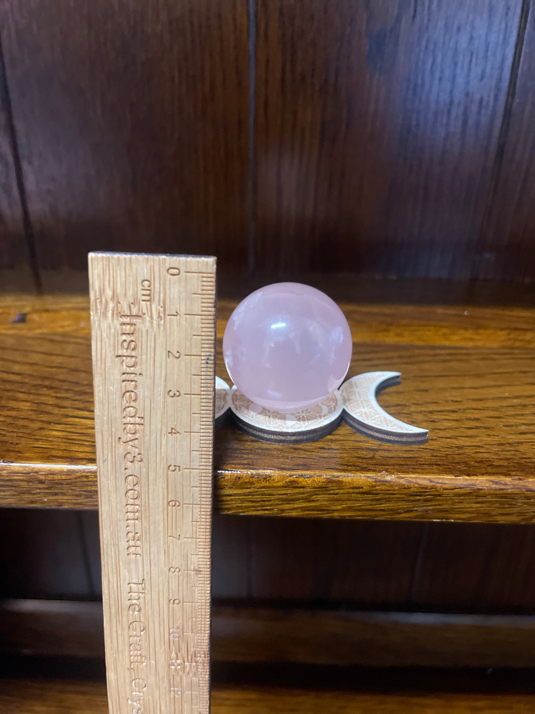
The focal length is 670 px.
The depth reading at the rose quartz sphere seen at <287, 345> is 0.172 metres.
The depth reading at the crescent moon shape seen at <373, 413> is 0.188 metres.
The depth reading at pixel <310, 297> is 0.176 metres.
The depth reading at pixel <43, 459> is 0.171 metres.
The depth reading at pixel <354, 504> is 0.171 metres.
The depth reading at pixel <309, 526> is 0.273 metres.
